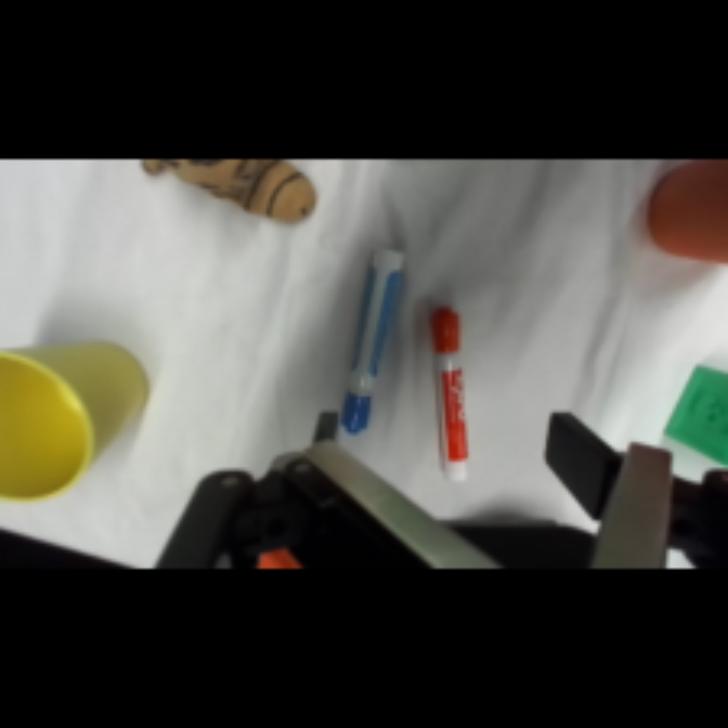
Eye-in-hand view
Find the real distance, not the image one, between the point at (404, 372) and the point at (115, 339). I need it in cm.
19 cm

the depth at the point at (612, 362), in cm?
27 cm

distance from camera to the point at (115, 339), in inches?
10 in

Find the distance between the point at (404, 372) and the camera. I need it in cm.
27 cm

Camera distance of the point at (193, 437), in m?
0.27 m

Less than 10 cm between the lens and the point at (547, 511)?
no

